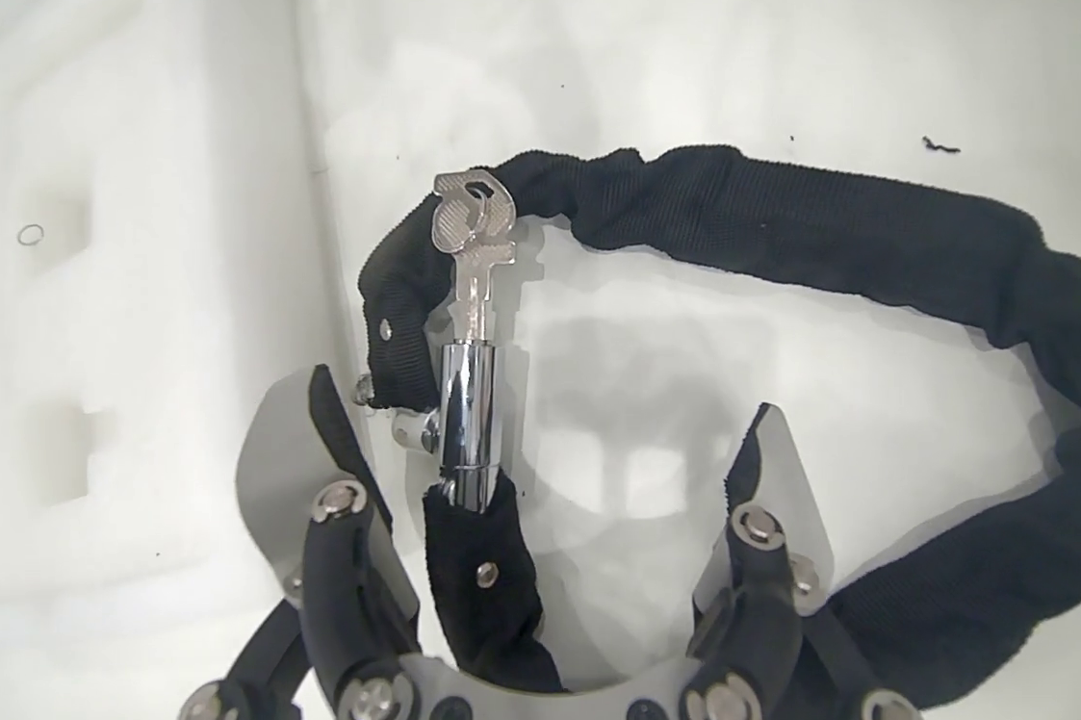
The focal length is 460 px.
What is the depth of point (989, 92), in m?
0.126
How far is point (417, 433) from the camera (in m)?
0.144
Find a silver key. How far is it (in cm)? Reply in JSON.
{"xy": [475, 217], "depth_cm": 12.9}
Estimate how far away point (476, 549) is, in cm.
12.6
